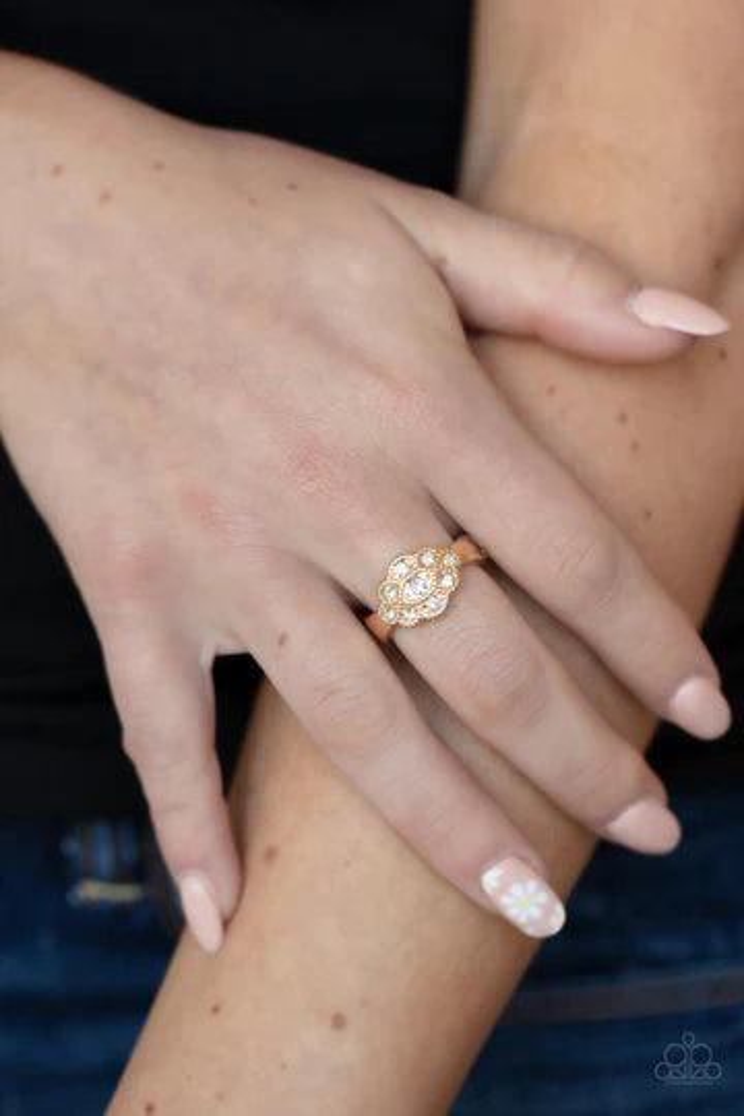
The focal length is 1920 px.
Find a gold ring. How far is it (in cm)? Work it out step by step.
Position in the image: (420, 585)
Opposite edges: (370, 629), (472, 540)
Span in pixels = sqrt((472 - 370)^2 + (629 - 540)^2) = 135 px
True span ≈ 1.9 cm
Depth = focal length * true span / span in pixels = 1920 * 1.9 / 135 = 27.0 cm
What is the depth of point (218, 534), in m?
0.280
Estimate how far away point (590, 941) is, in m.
0.338
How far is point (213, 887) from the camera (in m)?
0.285
